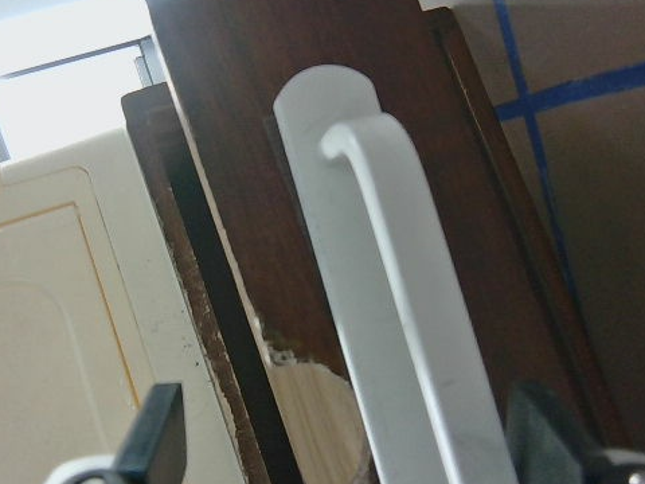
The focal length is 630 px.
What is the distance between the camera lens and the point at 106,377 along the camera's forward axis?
0.327 metres

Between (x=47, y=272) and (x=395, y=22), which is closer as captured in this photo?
(x=395, y=22)

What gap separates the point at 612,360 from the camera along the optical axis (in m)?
0.355

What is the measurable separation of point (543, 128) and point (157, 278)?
22.2 centimetres

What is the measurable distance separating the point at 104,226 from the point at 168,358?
0.262ft

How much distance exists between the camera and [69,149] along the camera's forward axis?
1.126 ft

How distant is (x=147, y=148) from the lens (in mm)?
344

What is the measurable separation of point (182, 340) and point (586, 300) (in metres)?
0.224

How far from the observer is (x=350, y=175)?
0.144m

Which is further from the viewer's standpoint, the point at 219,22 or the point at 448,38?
the point at 448,38

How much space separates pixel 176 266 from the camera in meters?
0.335

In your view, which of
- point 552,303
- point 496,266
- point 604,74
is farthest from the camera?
point 552,303

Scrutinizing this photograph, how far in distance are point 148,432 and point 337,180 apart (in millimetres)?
68

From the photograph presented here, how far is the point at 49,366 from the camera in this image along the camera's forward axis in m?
0.324

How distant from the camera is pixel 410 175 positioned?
126 mm

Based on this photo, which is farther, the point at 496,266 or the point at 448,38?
the point at 448,38

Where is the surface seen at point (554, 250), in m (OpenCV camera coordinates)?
(0.134, 0.005, 0.368)

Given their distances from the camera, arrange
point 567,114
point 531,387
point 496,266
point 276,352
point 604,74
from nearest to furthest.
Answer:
point 531,387 → point 276,352 → point 496,266 → point 604,74 → point 567,114

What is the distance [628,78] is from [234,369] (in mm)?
231

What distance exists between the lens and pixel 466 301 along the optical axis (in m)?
0.185

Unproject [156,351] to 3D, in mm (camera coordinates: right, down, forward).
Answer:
(-88, 58, 332)

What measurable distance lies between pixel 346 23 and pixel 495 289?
9.0 centimetres

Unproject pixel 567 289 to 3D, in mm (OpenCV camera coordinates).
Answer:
(140, 27, 366)
